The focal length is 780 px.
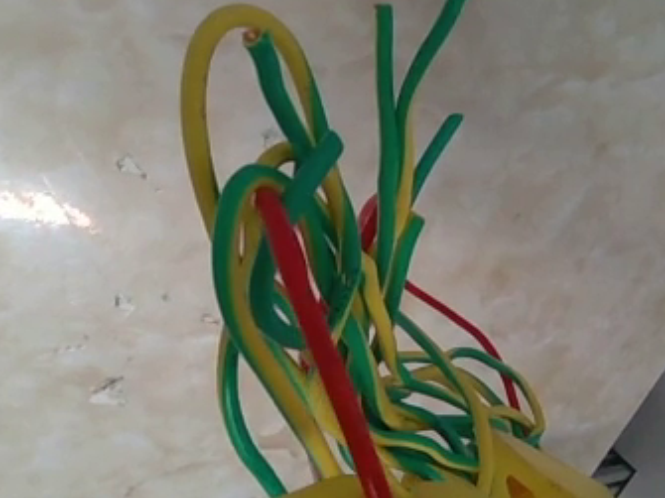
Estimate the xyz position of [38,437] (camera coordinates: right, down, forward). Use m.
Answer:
(-0.108, 0.069, 0.297)

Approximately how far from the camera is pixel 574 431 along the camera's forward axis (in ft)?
1.86

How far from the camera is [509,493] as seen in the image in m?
0.15

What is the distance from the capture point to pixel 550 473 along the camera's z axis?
156 mm

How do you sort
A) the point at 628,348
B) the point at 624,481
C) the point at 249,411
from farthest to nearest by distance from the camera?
the point at 624,481
the point at 628,348
the point at 249,411

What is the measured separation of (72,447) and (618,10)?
293 mm

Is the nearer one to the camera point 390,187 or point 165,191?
point 390,187

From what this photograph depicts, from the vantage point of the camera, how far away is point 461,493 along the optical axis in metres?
0.09

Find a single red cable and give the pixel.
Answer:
[322,324]

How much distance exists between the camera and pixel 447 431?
15.5 centimetres

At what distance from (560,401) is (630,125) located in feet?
0.71

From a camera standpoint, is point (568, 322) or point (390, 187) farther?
point (568, 322)

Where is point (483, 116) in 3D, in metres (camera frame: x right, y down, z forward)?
(0.064, -0.057, 0.329)

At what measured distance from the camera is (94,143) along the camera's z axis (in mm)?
243

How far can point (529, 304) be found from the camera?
0.43 m

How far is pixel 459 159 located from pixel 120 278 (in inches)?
5.89

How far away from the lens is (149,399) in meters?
0.32
